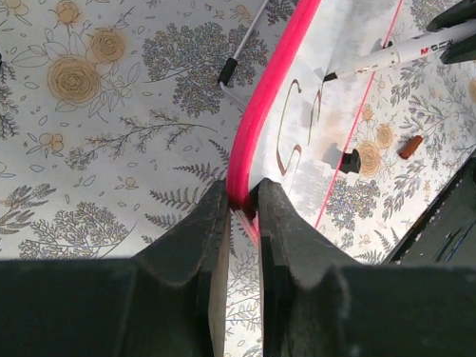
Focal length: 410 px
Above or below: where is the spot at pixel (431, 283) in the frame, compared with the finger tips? Below
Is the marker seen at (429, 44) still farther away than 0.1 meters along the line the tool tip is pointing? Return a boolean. False
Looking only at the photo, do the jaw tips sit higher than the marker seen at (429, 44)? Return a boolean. False
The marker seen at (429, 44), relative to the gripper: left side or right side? Right
